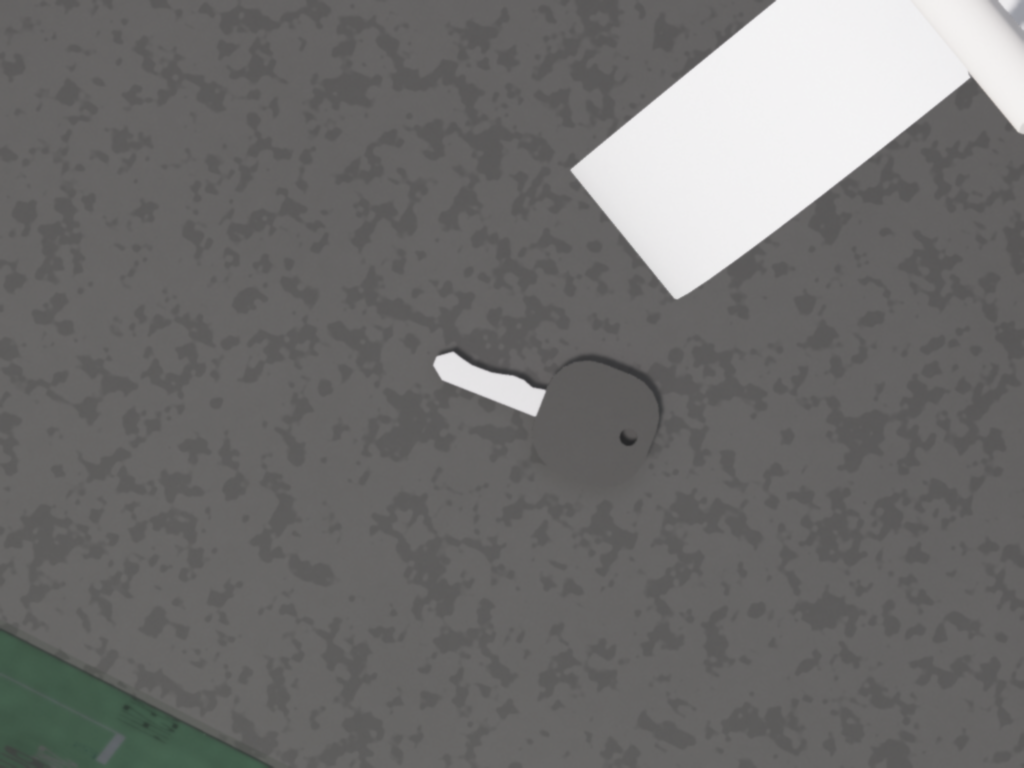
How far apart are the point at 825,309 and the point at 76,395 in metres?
0.17

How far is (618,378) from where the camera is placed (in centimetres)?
100.4

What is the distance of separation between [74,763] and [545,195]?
26.03 inches

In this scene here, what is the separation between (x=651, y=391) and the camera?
3.295ft

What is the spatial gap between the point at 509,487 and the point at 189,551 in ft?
0.24

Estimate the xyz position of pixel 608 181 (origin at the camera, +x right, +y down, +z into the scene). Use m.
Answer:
(0.014, -0.029, 0.631)

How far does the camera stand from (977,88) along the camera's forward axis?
1.01m

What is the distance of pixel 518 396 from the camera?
1005mm

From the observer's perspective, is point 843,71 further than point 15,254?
No

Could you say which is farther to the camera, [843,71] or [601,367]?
[601,367]

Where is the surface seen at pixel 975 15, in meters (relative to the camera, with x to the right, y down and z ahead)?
(0.058, -0.046, 0.560)

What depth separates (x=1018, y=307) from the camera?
1.01 metres

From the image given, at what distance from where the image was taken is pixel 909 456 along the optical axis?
1.01m

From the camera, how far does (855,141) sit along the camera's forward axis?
0.60m

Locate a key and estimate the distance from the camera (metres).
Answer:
(574,415), 1.004 metres

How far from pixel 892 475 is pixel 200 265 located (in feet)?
0.53

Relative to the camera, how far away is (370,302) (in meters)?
1.01
